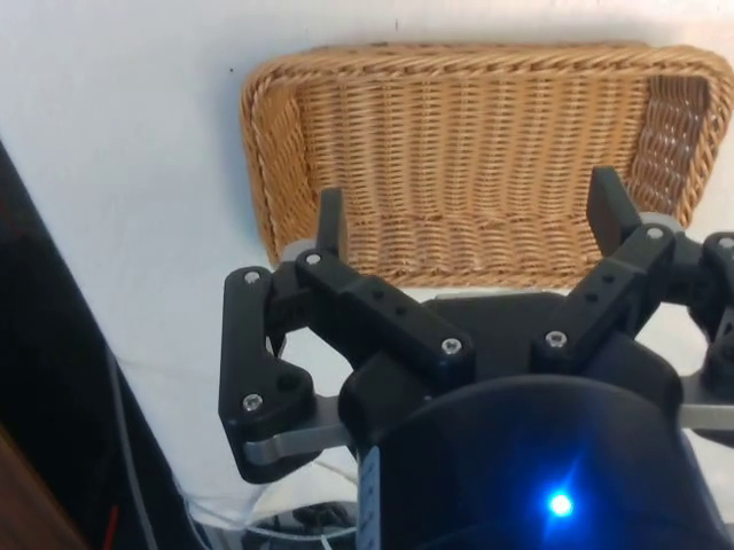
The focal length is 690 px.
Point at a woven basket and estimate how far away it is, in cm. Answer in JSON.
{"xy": [460, 149], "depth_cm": 49.9}
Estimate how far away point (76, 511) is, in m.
1.092
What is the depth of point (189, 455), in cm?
81.1
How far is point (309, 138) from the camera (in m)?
0.491
